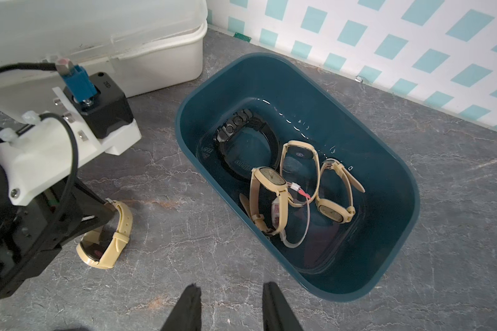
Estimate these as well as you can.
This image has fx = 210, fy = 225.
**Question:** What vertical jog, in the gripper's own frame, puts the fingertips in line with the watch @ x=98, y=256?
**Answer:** 2.9 inches down

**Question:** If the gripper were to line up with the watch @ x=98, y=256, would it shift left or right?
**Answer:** left

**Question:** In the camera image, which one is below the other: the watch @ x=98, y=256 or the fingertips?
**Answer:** the fingertips

